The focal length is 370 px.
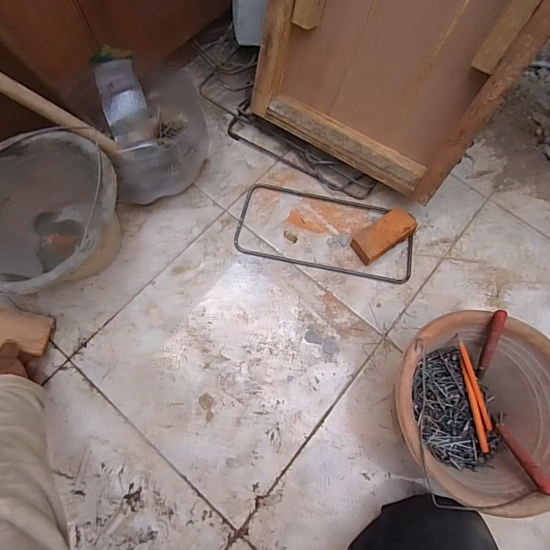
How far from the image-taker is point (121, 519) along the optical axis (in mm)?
562

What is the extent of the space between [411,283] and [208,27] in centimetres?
72.7

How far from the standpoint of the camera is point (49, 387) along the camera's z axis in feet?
2.032

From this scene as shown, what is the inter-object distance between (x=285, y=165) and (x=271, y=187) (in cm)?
6.4

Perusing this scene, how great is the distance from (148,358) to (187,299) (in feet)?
0.407

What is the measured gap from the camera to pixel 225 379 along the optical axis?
64.1 cm

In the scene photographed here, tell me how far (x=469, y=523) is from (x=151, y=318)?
1.869 feet

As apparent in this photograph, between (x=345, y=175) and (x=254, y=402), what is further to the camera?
(x=345, y=175)

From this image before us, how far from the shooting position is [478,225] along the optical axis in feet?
2.505

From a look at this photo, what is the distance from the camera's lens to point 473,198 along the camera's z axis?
2.581 ft

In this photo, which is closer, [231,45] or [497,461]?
[497,461]

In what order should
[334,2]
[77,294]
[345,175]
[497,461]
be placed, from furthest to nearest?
1. [345,175]
2. [77,294]
3. [334,2]
4. [497,461]

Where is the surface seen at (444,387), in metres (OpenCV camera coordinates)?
(0.260, 0.172, 0.564)

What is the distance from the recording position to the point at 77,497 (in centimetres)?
57.5

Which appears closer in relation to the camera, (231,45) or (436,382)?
(436,382)

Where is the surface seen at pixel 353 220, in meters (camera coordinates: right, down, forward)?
(0.163, -0.113, 0.760)

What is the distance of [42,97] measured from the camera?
0.574 meters

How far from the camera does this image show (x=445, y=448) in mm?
549

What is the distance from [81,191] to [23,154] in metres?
0.114

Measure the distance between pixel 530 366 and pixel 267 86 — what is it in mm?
660

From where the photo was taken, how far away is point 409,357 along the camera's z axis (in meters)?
0.507

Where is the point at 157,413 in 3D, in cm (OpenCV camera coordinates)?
(-19.7, 23.2, 61.5)

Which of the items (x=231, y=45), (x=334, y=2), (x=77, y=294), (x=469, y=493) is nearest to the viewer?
(x=469, y=493)
